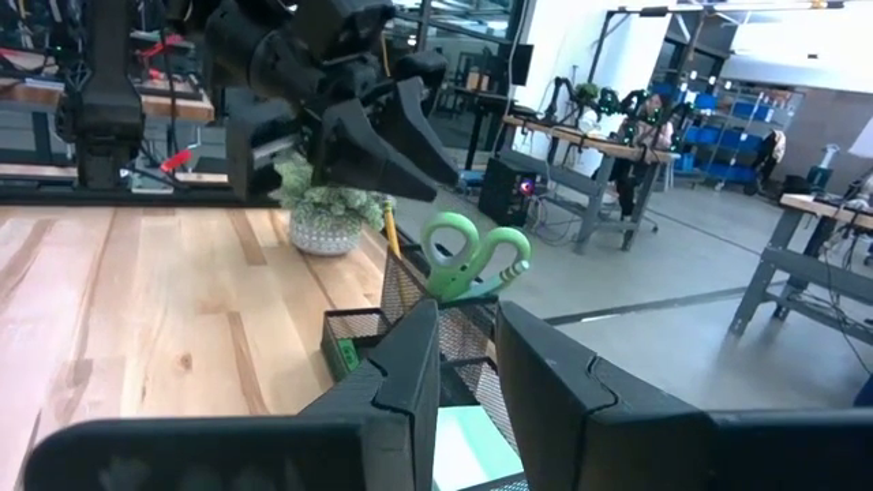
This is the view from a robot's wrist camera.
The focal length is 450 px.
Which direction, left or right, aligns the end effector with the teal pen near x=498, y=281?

right

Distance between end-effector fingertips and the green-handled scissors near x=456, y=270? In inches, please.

approximately 8.4 inches

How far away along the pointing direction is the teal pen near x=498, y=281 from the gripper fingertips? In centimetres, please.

approximately 19.3 centimetres

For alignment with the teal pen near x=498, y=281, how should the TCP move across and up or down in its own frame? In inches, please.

1.3 inches right; 3.3 inches down

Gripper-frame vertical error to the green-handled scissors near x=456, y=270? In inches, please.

3.0 inches down

